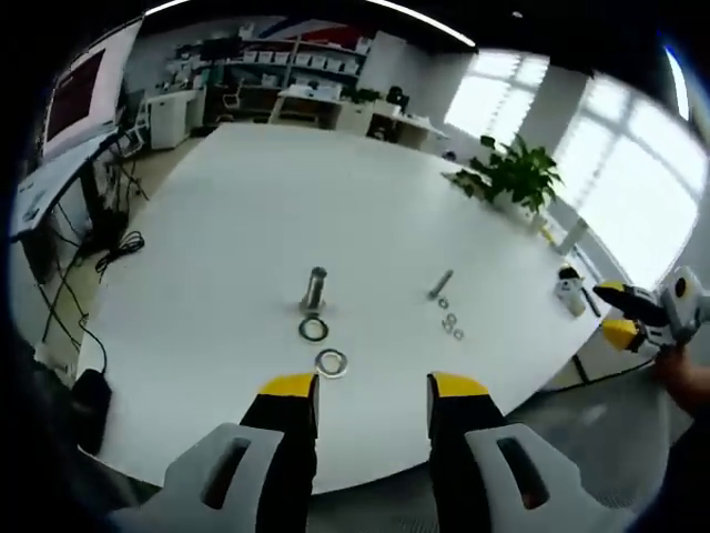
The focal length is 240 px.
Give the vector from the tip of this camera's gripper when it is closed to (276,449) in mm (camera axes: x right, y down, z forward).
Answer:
(-24, 0, -76)

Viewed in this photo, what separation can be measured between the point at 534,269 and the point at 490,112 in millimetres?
3328

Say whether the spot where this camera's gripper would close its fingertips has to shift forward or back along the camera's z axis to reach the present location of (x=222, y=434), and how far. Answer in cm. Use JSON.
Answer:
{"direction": "back", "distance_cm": 7.7}

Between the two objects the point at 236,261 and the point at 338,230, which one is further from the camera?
the point at 338,230

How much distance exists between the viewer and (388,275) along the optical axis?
375 millimetres

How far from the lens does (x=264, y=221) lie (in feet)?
1.23

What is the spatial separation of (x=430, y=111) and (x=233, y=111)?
12.101 ft

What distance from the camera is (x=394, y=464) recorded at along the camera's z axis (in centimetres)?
18.1

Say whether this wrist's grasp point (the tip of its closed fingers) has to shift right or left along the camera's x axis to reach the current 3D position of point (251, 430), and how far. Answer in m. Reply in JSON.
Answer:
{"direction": "left", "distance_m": 0.034}

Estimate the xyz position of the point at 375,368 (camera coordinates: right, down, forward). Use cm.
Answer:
(0.7, 11.2, 25.9)

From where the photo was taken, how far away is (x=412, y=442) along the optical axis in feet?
0.67

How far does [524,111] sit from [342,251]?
3.41 m

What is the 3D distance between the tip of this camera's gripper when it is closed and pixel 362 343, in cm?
15.8

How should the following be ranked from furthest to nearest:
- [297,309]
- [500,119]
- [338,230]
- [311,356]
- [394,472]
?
[500,119] > [338,230] > [297,309] > [311,356] > [394,472]

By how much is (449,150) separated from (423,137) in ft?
3.00

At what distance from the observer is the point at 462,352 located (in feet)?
1.02

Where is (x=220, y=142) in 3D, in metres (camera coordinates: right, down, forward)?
(-0.501, -0.433, 0.583)

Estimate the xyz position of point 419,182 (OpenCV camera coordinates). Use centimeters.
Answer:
(17.2, -30.5, 75.3)

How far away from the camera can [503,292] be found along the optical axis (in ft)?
1.48

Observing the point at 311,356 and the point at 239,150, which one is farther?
the point at 239,150

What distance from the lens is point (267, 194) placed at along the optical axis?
0.43m

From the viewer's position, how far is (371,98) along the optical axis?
95.29 inches

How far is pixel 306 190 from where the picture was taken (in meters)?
0.49

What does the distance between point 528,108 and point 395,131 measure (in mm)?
2110

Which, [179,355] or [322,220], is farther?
[322,220]

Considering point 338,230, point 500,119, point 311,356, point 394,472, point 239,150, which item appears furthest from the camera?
point 500,119

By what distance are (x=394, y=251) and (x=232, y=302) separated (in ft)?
0.93
